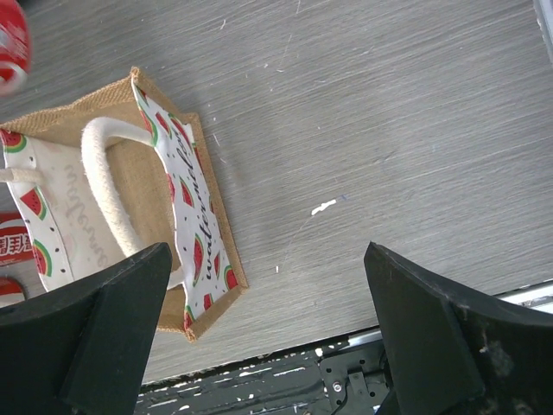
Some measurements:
Between the spot at pixel <421, 328> and the spot at pixel <258, 303>, the nearer to the camera turns out to be the spot at pixel <421, 328>.
The z-distance from the camera to the spot at pixel <501, 43> is 366 mm.
The spot at pixel <114, 151> appears at a camera distance of 421 mm.
From where the picture was taken, the spot at pixel <340, 392> is about 397 mm away.
Measured from the camera, the spot at pixel <465, 226> is 378 mm away.
